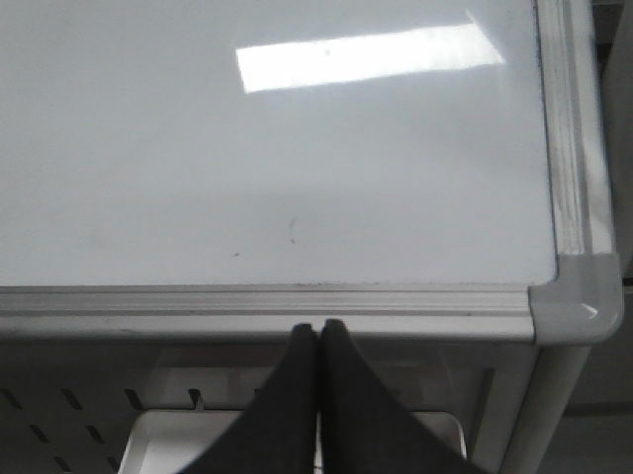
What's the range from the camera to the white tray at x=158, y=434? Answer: About 30.1 centimeters.
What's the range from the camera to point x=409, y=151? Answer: About 19.1 centimeters.
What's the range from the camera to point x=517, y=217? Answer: About 18.2 centimeters.
